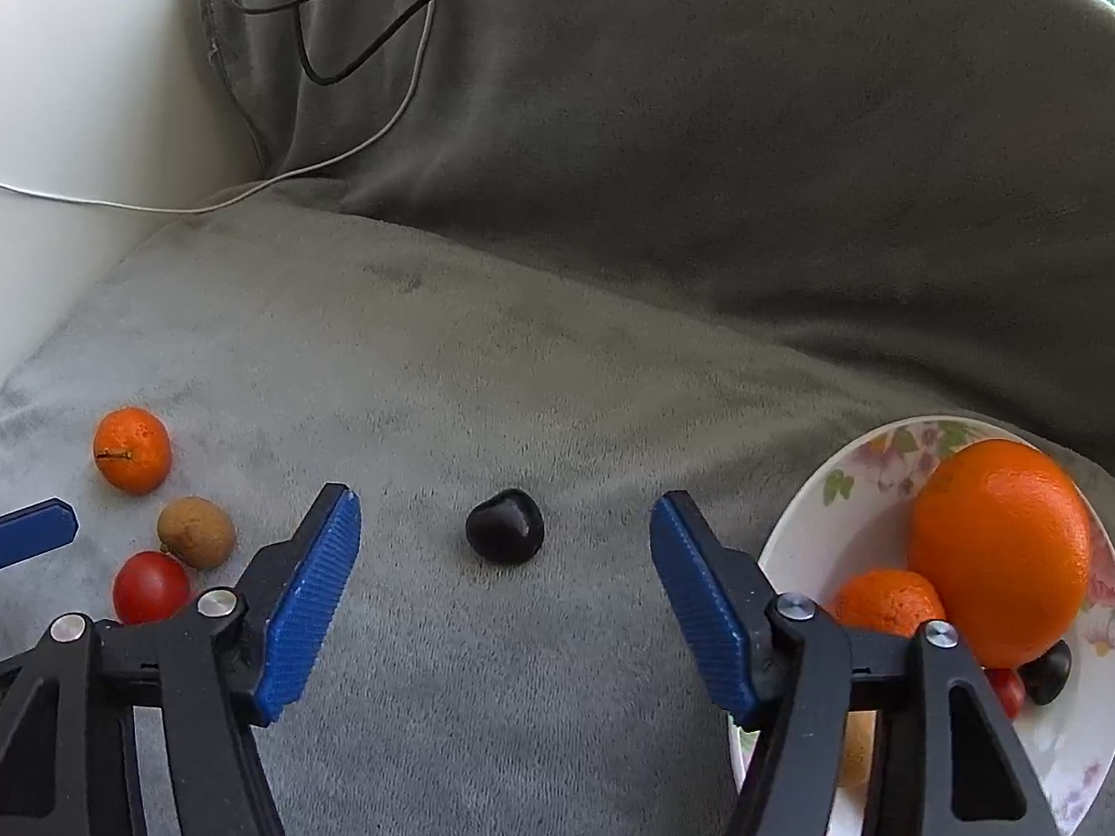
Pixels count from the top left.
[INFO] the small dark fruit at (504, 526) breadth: 1.0 inches
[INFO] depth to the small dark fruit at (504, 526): 6.5 inches
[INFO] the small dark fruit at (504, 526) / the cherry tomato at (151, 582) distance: 5.0 inches
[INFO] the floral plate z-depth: 5.6 inches
